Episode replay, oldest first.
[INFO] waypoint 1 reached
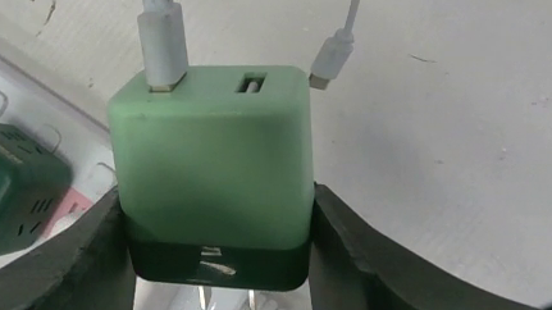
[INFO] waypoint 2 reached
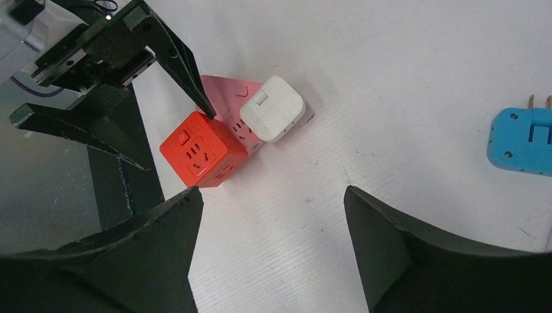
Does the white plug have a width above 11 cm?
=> No.
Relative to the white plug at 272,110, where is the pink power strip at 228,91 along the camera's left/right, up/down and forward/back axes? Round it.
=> Left 5 cm / up 3 cm / forward 2 cm.
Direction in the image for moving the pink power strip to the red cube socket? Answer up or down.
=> Down.
